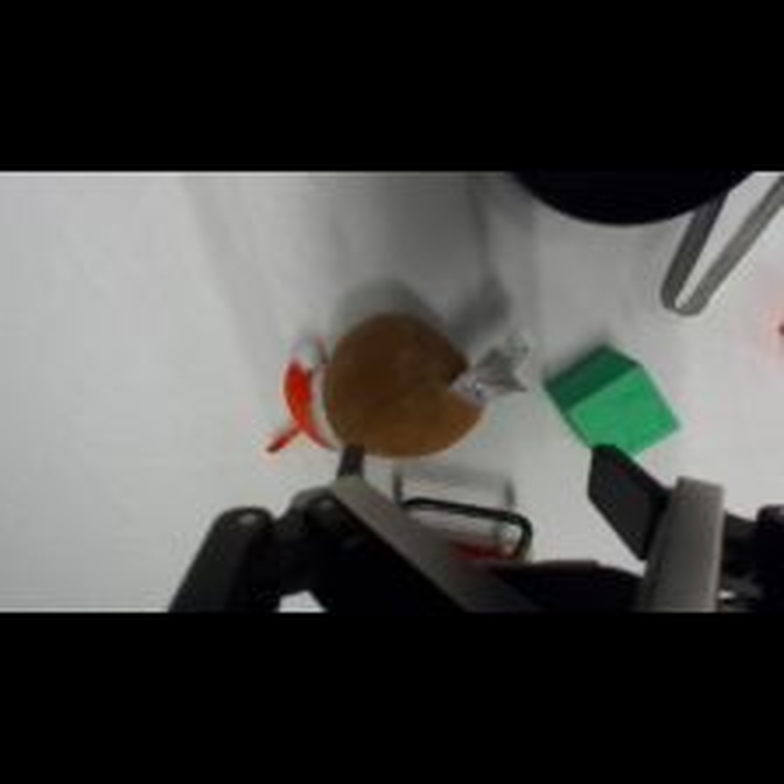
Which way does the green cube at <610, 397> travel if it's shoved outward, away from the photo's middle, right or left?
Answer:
right
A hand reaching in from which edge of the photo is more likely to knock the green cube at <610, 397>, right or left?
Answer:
right
